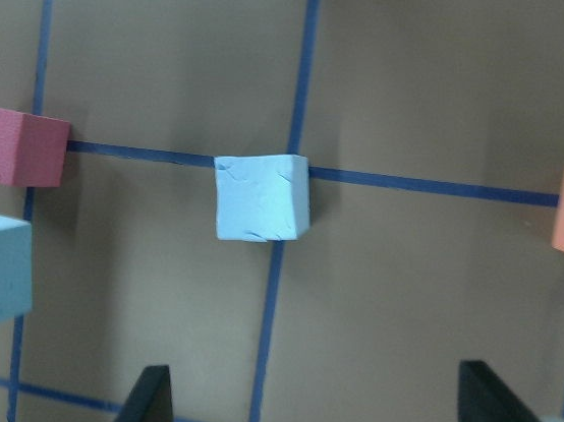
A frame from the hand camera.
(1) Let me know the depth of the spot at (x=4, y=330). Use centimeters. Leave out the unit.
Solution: 45.8
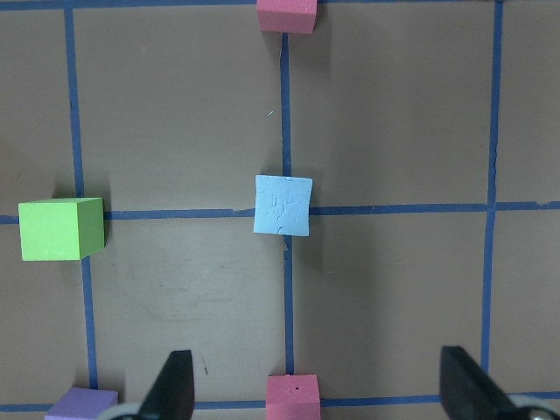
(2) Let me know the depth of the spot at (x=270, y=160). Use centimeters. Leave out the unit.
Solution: 47.1
